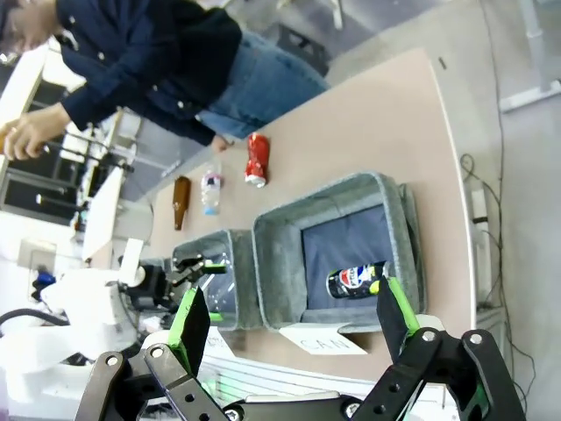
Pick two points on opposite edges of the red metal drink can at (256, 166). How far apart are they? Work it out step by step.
True span: about 13.3 cm
Opposite edges: (255, 185), (259, 133)
Span in the image = sqrt((259 - 255)^2 + (185 - 133)^2) = 52 px
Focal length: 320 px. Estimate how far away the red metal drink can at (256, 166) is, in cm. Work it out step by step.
Distance = focal length * true span / span in the image = 320 * 13.3 / 52 = 81.8 cm
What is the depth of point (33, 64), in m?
4.159
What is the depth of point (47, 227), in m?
4.667
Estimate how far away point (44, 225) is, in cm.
463.1
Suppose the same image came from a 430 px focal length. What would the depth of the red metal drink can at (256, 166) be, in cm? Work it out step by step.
Distance = focal length * true span / span in the image = 430 * 13.3 / 52 = 110.0 cm
